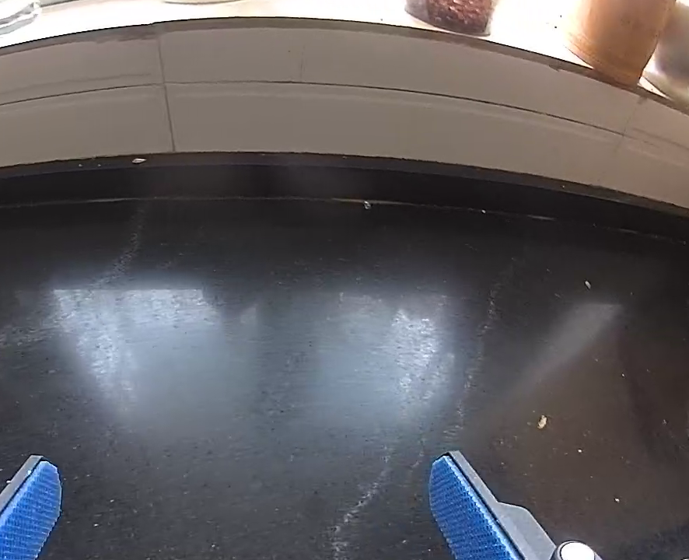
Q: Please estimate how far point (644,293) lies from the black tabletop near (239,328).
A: About 423 mm
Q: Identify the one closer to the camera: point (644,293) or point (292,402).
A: Point (292,402)
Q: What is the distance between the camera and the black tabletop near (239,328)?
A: About 349 mm
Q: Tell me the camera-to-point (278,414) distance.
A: About 313 mm
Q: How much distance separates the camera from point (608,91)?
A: About 384 mm
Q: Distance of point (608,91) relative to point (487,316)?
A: About 253 mm
